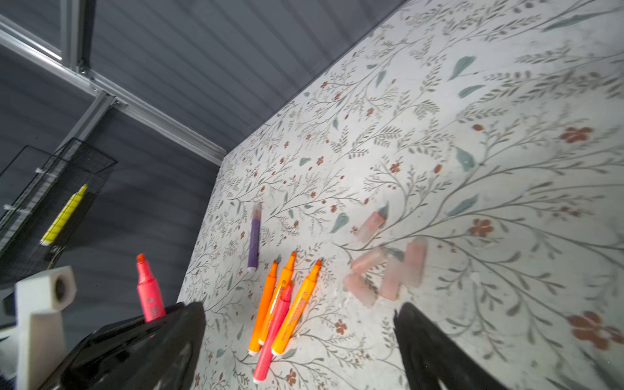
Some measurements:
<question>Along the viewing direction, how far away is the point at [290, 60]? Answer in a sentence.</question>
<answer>From the lens, the point at [290, 60] is about 52.5 centimetres away.</answer>
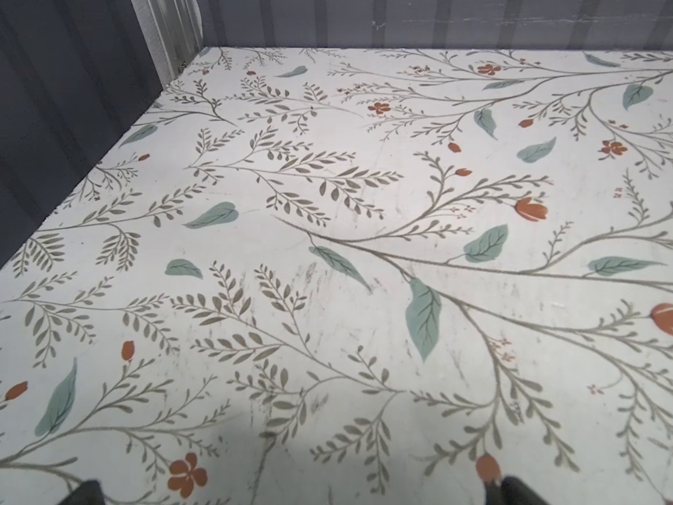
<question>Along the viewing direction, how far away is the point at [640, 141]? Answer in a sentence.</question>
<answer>From the lens, the point at [640, 141] is about 25.0 centimetres away.</answer>
